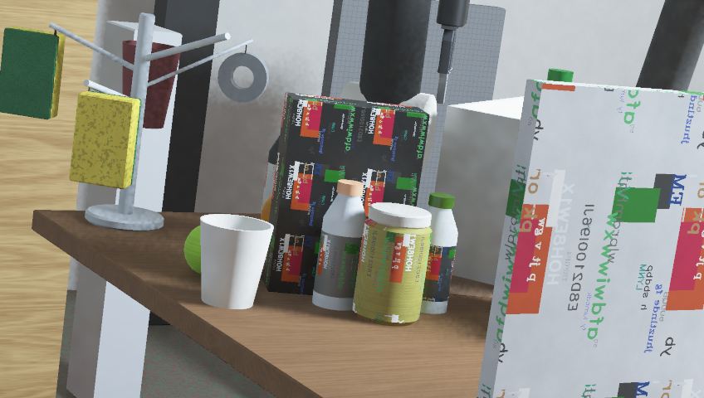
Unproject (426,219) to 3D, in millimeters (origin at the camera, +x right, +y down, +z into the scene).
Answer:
(84, 23, 1792)

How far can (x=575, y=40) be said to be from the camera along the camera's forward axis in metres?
5.408

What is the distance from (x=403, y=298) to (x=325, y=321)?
9.3 centimetres

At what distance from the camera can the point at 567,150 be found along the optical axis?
124.7 centimetres

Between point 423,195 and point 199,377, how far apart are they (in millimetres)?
787

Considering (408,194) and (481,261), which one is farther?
(481,261)

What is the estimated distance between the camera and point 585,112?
1.248 m

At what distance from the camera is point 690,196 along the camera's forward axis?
1.327m

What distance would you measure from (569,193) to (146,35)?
38.01 inches

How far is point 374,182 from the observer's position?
6.161 feet

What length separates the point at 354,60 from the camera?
149.61 inches

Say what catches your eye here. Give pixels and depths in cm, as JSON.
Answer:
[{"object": "jar", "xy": [393, 264], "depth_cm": 178.3}, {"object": "sponge", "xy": [105, 139], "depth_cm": 197.8}]

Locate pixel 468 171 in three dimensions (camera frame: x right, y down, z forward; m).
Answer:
(0.152, -0.036, 2.075)

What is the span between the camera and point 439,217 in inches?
73.64

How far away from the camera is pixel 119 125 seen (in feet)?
6.470

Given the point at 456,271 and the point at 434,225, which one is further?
the point at 456,271

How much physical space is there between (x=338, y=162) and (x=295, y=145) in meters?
0.055
